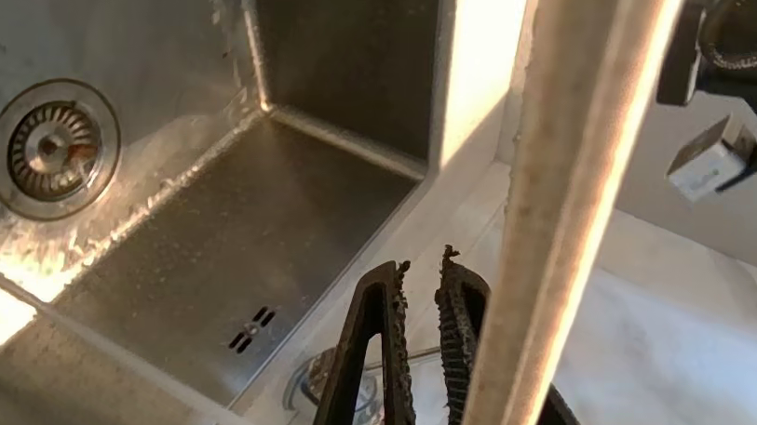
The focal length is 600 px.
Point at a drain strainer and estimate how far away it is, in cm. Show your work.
Position in the image: (53, 139)
Opposite edges: (37, 85), (69, 214)
Size in the image = √((69 - 37)² + (214 - 85)²) = 133 px
Physical size ≈ 10.9 cm
Distance from the camera = focal length × physical size / size in the image = 600 × 10.9 / 133 = 49.2 cm
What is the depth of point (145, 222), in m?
0.578
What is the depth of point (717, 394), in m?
0.602
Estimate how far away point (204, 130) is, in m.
0.605
